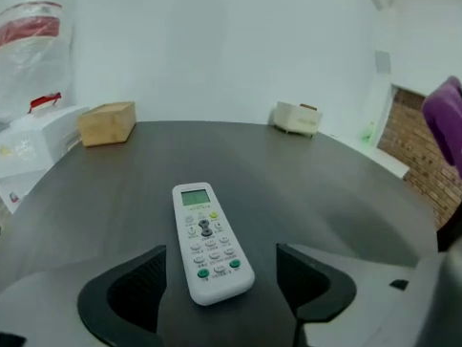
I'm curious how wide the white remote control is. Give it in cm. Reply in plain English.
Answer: Around 4.4 cm, I'd say.
